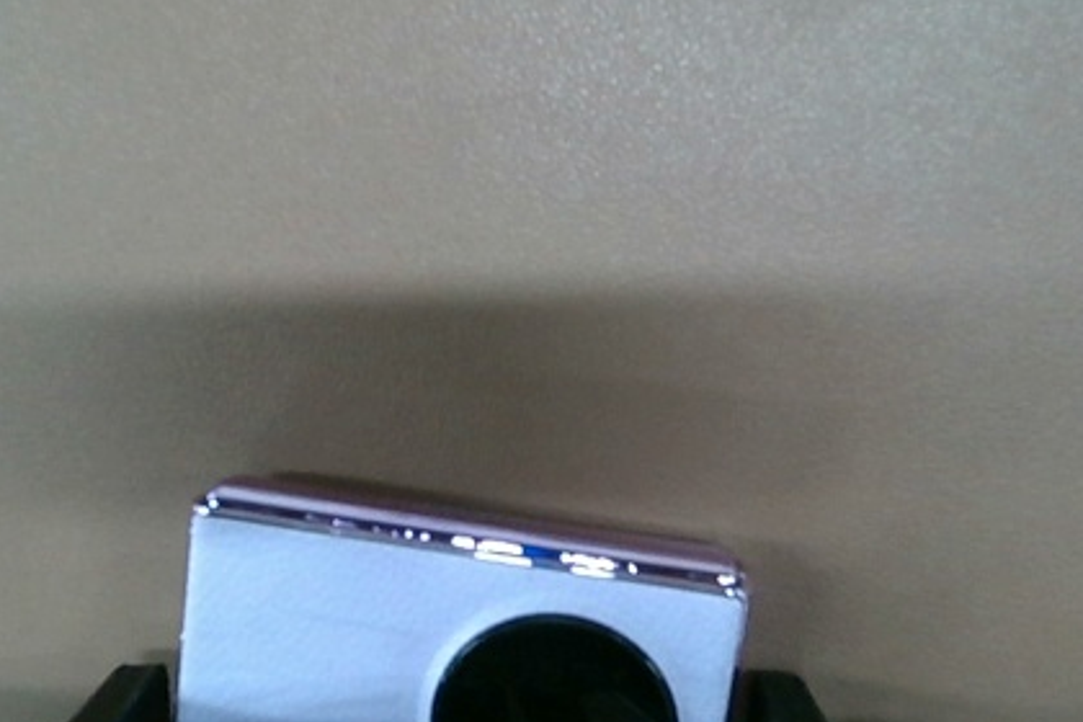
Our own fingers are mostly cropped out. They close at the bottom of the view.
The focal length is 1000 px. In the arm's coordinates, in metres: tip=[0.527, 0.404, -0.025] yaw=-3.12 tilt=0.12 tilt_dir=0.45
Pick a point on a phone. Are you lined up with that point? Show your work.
Phone: pixel (455, 705)
Spot straight below the gripper: (461, 693)
Error right in the image ~ 0.005 m
Error up in the image ~ 0.020 m
Image right, in the arm's axes = (cos(yaw), sin(yaw)) = (cos(-3.12), sin(-3.12)) = (-1.000, -0.022)
Image up, in the arm's axes = (-sin(yaw), cos(yaw)) = (0.022, -1.000)
Move = error right * image right + error up * image up = 0.005 * (-1.000, -0.022) + 0.020 * (0.022, -1.000) = (-0.005, -0.020) m
Goal = tip + move = (0.527, 0.404) + (-0.005, -0.020) = (0.522, 0.384) m
Distance to move = sqrt((-0.005)**2 + (-0.020)**2) = 0.021 m
Lined up (within 0.02 m)? 0.021 >= 0.02, so no
